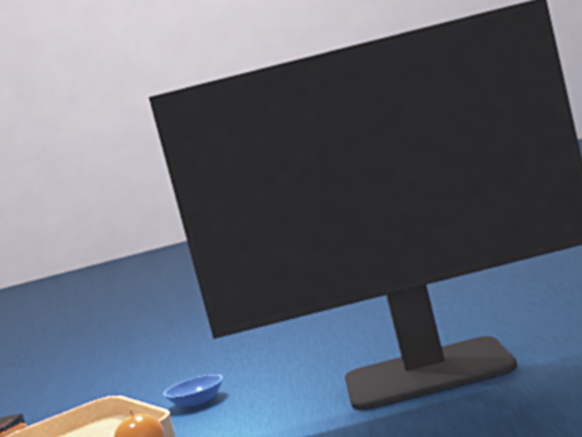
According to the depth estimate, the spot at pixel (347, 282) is 1.29 m from the camera.
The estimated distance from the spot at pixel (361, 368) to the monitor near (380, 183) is 0.28 m.
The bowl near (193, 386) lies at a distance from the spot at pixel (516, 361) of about 0.52 m.
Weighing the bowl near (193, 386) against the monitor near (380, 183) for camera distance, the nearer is the monitor.
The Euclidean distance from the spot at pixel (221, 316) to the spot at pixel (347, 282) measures 0.17 m.
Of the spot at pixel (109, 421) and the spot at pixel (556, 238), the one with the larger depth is the spot at pixel (109, 421).
